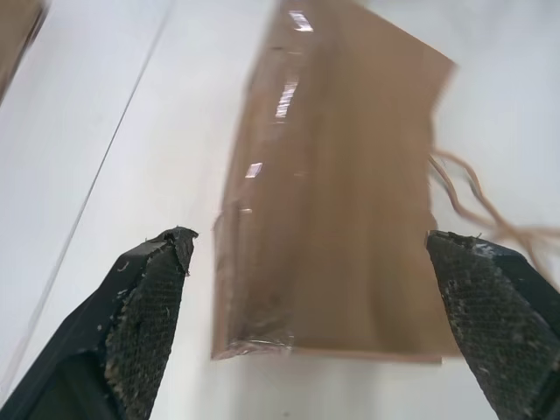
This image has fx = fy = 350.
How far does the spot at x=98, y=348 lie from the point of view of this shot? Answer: The spot at x=98, y=348 sits about 5.6 centimeters away.
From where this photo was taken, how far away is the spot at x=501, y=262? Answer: About 7.2 centimeters from the camera.
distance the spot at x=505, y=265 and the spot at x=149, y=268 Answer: roughly 7.5 centimeters
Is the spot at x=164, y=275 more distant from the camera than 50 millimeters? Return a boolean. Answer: True
